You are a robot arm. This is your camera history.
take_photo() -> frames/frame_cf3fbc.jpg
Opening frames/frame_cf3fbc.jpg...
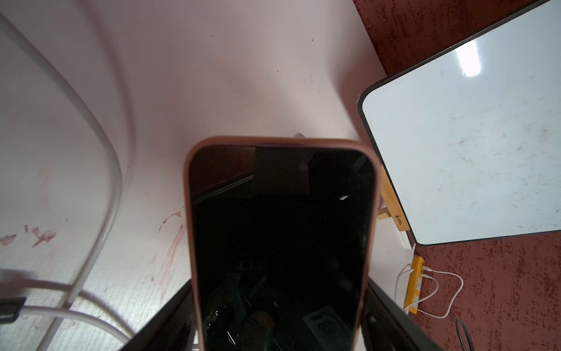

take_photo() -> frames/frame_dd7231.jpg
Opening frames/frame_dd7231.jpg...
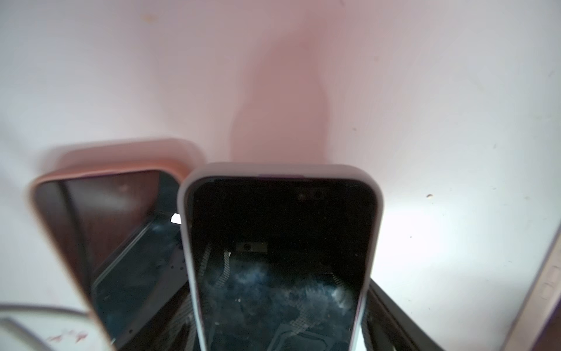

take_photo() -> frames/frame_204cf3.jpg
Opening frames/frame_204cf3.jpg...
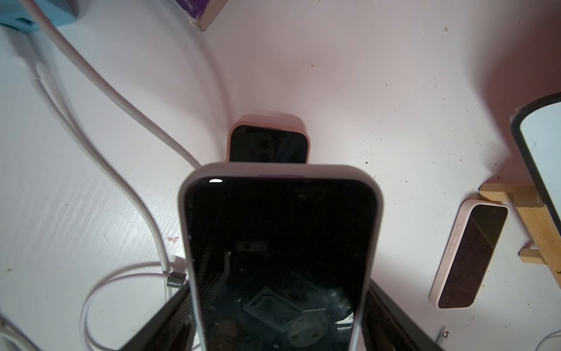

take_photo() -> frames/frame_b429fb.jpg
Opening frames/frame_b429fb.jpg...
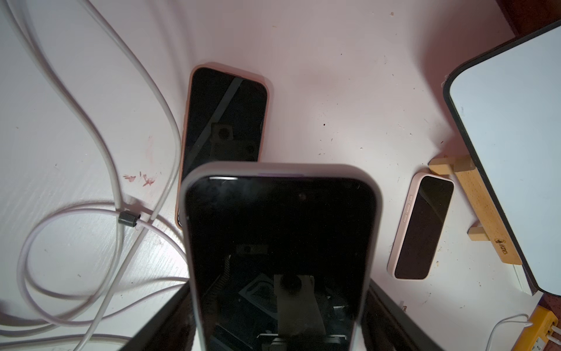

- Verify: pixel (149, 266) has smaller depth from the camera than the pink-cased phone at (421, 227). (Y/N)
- Y.
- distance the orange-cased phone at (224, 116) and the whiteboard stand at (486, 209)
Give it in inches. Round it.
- 13 in.
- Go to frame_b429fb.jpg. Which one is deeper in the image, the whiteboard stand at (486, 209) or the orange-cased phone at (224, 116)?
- The whiteboard stand.
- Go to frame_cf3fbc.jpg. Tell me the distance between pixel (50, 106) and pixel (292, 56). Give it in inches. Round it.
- 9 in.
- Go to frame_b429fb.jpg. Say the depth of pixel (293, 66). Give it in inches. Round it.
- 8 in.
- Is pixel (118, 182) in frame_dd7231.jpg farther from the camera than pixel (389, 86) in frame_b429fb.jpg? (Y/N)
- N.
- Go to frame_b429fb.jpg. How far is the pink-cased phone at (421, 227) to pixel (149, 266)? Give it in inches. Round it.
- 14 in.
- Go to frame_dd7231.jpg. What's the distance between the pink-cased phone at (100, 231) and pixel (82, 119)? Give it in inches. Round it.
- 2 in.
